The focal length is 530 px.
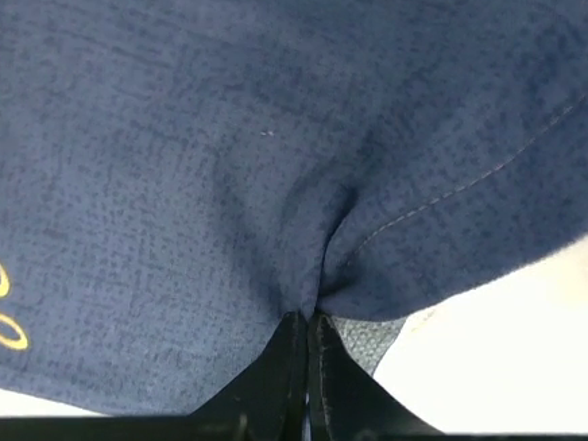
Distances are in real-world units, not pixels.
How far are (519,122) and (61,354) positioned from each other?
142 millimetres

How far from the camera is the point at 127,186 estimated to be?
0.139 meters

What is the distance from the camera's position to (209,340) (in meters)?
0.153

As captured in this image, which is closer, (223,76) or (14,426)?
(14,426)

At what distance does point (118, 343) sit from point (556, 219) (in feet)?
0.409

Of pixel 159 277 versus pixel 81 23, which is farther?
pixel 159 277

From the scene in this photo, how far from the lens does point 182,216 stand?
140mm

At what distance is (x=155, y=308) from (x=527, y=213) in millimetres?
103

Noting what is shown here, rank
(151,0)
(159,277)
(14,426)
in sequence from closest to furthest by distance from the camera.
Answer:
(14,426), (151,0), (159,277)

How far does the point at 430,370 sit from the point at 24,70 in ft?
0.445

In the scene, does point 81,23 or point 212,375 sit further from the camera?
point 212,375

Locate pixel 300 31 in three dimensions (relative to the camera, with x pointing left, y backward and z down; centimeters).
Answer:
(-0.1, -12.4, -4.3)

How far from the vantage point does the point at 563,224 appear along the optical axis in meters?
0.124

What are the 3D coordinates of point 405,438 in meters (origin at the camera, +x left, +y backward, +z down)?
(-0.007, -0.032, 0.014)

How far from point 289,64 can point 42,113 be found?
2.49 inches

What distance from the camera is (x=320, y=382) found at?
0.300 ft

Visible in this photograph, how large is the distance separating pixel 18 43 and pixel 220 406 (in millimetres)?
101

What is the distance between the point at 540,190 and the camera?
0.410ft

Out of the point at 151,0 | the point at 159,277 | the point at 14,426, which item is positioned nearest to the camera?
the point at 14,426

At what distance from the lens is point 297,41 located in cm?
12.5

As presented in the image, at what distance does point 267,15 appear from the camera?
0.123 metres

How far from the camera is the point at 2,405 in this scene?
171 millimetres

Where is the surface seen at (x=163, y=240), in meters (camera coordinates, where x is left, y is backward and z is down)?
(0.035, -0.143, 0.006)
